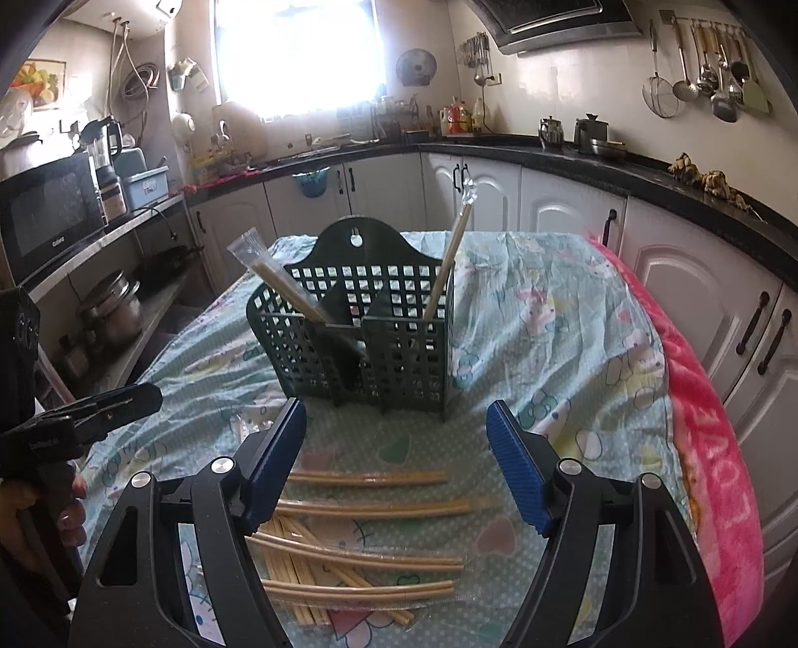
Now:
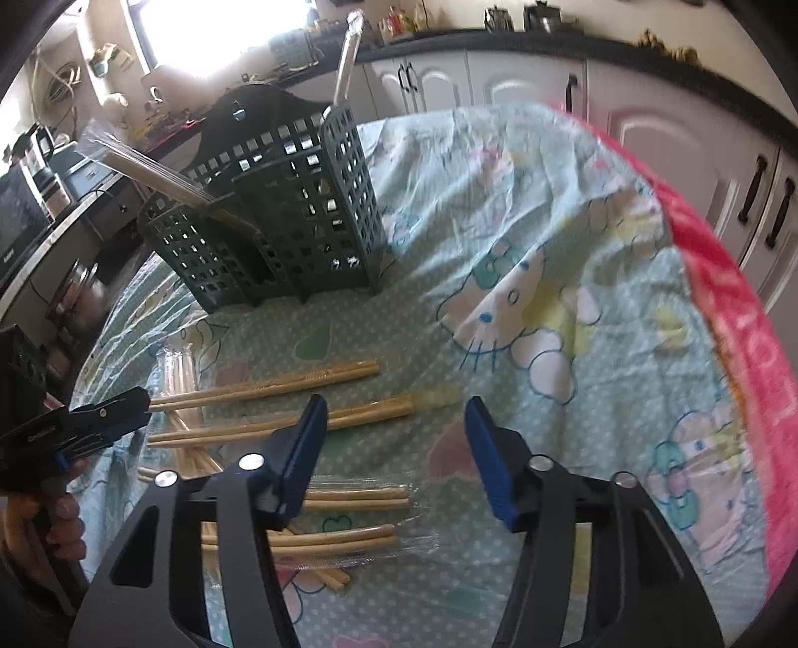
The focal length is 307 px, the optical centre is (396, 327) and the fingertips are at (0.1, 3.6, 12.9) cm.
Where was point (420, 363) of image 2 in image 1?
[476, 479]
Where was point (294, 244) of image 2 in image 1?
[393, 374]
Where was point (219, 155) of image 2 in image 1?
[327, 267]
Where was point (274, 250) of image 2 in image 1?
[373, 372]
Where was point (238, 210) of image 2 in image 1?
[355, 339]
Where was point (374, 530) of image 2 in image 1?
[436, 584]
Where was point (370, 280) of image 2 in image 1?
[443, 410]
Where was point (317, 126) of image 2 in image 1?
[423, 276]
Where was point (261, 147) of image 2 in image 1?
[368, 276]
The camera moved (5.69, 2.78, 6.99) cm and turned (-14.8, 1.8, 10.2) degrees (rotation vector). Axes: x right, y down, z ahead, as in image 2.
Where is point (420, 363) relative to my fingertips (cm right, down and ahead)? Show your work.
Match in image 1: (476, 479)
Lens distortion: too large to triangulate
Estimated depth ≈ 16.7 cm
Right of the camera = (x - centre x) * depth / focal length = (420 - 396) * 16.7 / 307 = 1.3 cm
Down from the camera = (y - centre y) * depth / focal length = (363 - 327) * 16.7 / 307 = 2.0 cm
Offset = (right, down, depth) - fingertips = (1.3, 2.0, 16.7) - (0.1, 3.6, 12.9) = (1.2, -1.6, 3.8) cm
Would the fingertips close on that exact spot? no
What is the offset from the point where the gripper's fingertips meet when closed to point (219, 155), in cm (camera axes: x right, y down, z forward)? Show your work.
Match in image 1: (327, 267)
Lens distortion: too large to triangulate
Estimated depth ≈ 19.4 cm
Right of the camera ≈ -14.8 cm
Down from the camera ≈ -14.4 cm
Offset = (right, down, depth) - fingertips = (-14.8, -14.4, 19.4) - (0.1, 3.6, 12.9) = (-14.9, -18.0, 6.5) cm
Would the fingertips close on that exact spot? no
